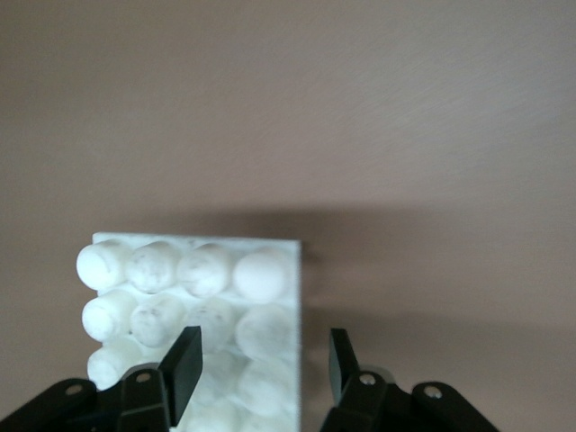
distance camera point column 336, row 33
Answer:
The depth is 17.2 centimeters.
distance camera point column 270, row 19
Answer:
The depth is 17.8 centimeters.
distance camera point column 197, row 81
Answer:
The depth is 19.1 centimeters.
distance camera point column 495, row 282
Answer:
The depth is 17.2 centimeters.
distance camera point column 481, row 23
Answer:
The depth is 15.8 centimeters.
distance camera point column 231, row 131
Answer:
The depth is 19.1 centimeters.
